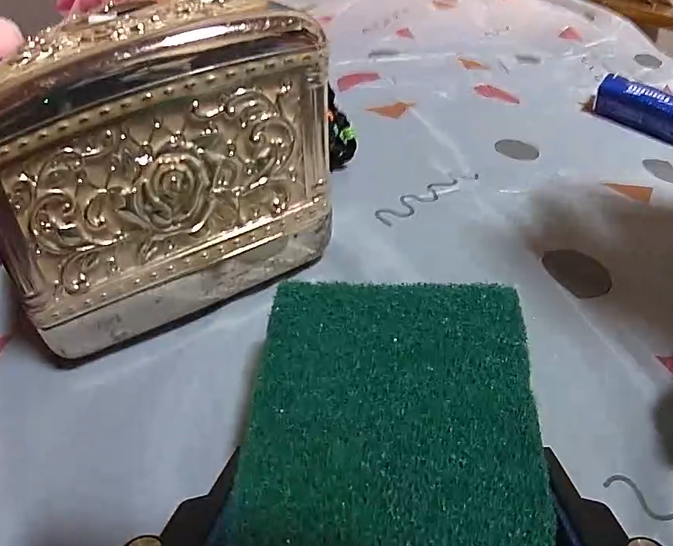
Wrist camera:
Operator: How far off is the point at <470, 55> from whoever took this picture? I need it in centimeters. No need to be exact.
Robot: 40
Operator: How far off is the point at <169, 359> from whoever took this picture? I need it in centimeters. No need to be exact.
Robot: 16
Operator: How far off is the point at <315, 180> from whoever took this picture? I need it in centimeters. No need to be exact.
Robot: 17
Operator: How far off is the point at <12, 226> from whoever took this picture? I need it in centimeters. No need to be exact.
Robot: 12
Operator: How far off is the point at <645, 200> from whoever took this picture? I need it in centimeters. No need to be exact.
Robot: 22
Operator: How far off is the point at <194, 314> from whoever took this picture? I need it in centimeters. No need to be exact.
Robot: 17
